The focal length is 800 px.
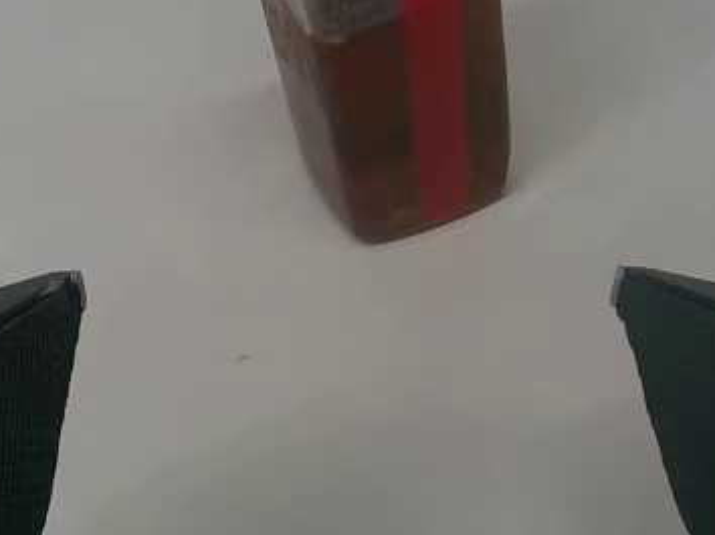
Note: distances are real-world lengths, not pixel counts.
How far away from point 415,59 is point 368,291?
0.188 feet

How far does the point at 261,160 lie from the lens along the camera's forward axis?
24.2cm

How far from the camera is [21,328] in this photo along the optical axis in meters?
0.080

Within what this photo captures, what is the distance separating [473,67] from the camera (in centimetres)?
18.0

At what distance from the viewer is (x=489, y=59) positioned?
0.181 metres

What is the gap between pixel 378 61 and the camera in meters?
0.172

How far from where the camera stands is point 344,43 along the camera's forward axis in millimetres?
168

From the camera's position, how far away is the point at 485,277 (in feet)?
0.639

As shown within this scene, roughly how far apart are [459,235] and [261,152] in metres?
0.073

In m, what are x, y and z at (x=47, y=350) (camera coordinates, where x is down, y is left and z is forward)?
(0.009, 0.035, 0.088)

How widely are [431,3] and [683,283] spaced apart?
9.5cm

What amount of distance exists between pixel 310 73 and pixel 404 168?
0.032m

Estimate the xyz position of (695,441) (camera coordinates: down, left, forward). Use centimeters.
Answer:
(1.8, -3.6, 8.9)

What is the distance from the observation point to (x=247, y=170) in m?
0.240

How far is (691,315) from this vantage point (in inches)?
3.49

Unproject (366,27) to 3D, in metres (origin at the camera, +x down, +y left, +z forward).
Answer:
(-0.051, -0.002, 0.167)
